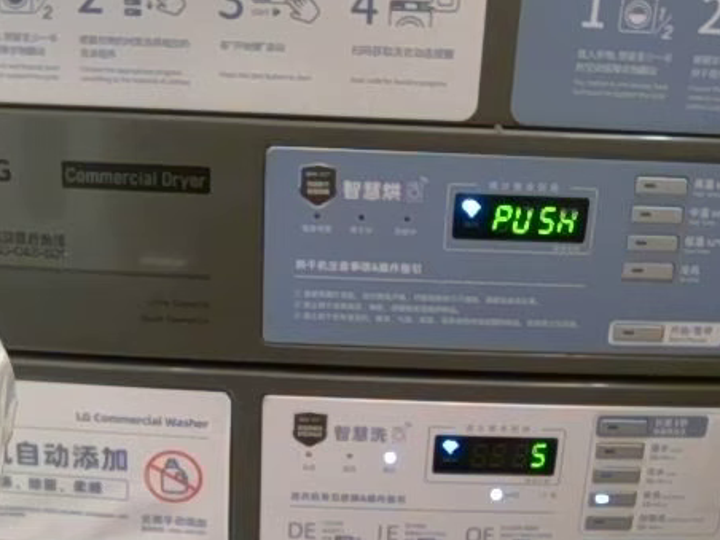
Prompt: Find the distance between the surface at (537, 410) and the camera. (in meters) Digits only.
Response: 0.569

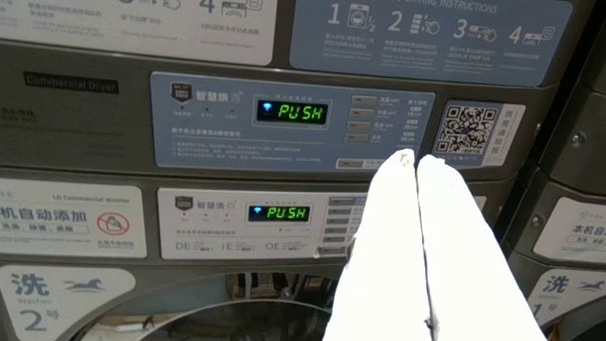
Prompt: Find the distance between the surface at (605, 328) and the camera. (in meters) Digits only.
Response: 0.827

